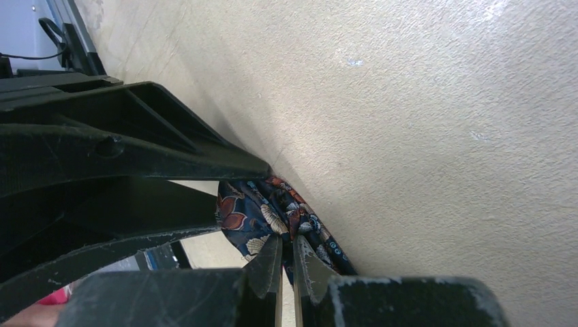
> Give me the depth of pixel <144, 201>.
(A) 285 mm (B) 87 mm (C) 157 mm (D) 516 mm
C
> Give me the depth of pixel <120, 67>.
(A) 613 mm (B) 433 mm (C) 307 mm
C
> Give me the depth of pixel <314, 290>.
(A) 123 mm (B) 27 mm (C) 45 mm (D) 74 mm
D
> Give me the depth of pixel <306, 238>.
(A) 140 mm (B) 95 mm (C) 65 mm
A
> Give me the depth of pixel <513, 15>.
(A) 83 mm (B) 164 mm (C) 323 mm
A
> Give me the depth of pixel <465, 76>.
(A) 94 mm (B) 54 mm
A
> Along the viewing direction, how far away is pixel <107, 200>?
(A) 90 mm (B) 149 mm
B
